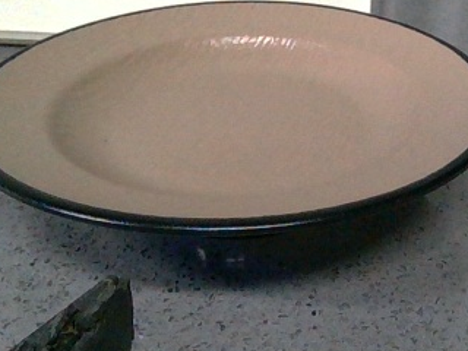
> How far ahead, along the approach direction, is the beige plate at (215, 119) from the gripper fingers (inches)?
7.4 inches.
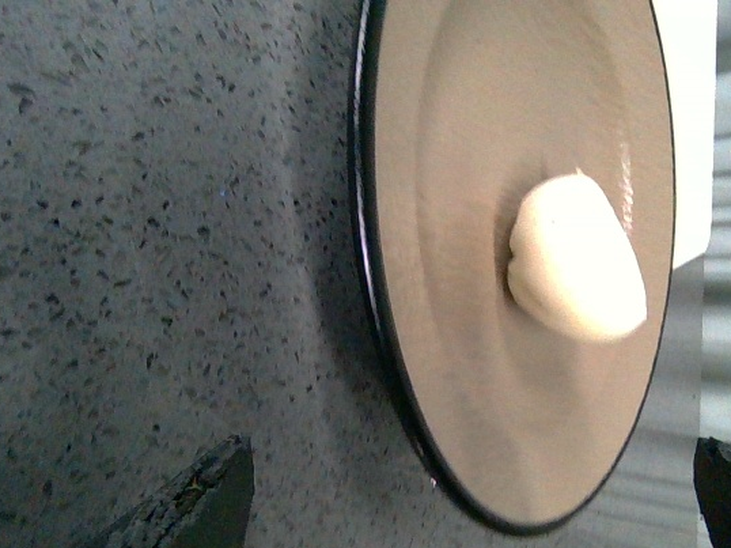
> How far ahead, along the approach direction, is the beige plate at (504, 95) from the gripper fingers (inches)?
5.4 inches.
